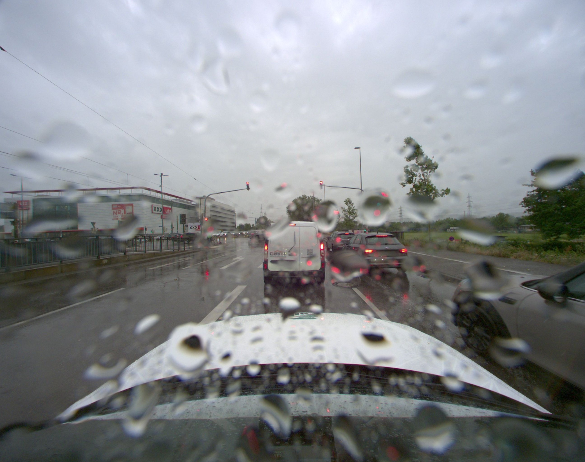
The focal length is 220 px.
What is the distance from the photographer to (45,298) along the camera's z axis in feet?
23.7

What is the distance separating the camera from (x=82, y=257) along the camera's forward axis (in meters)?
8.63

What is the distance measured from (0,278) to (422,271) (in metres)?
12.8

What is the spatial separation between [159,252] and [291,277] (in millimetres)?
11237

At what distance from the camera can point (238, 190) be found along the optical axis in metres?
23.2

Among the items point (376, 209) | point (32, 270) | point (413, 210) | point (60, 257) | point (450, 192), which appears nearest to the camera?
point (32, 270)

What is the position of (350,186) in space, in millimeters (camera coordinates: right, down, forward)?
(5673, -4534, 23143)

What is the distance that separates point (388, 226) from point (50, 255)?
23.3 m

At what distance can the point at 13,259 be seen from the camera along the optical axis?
649 centimetres

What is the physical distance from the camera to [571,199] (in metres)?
26.8

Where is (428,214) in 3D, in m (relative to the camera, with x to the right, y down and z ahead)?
(9.93, -1.10, 16.47)

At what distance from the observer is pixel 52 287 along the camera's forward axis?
7348mm

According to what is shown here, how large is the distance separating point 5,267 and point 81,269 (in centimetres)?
209

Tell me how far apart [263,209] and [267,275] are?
1.75m

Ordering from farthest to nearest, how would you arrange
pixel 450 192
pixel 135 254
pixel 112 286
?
pixel 450 192
pixel 135 254
pixel 112 286

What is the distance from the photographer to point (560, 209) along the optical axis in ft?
96.5

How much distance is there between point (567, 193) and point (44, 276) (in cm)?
4593

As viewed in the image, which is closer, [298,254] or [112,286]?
[298,254]

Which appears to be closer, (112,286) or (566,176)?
(112,286)

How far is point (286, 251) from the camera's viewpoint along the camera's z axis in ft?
19.3

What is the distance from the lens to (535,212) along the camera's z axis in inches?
1300

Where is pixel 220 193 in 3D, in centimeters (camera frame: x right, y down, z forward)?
(-809, -377, 2316)

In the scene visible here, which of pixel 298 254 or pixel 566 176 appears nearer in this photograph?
pixel 298 254
